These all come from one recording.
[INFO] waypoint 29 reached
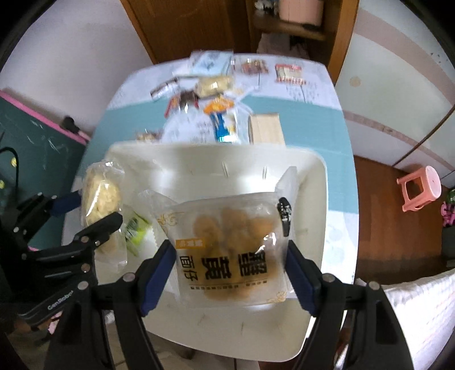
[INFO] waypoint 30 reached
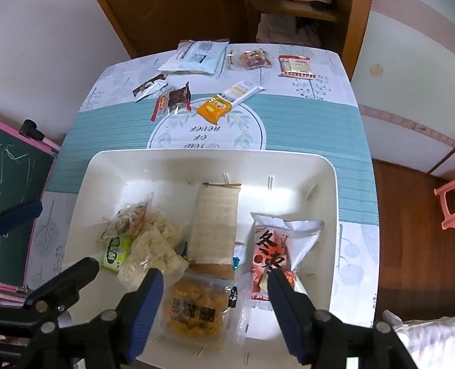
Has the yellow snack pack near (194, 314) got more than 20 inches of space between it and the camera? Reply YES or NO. NO
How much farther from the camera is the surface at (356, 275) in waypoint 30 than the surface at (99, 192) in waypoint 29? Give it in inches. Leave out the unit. 4.5
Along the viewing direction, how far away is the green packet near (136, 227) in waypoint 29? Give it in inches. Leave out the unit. 10.1
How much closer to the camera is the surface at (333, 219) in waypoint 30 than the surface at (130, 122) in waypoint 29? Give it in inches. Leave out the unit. 6.3
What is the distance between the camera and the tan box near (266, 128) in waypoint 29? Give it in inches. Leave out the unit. 11.1
